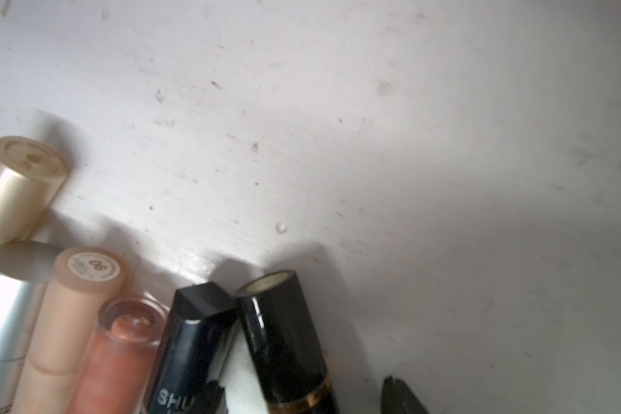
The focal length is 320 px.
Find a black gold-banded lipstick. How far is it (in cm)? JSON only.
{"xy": [292, 361], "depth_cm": 8.6}
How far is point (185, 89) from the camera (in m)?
0.100
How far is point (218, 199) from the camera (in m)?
0.102
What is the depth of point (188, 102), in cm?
10.0
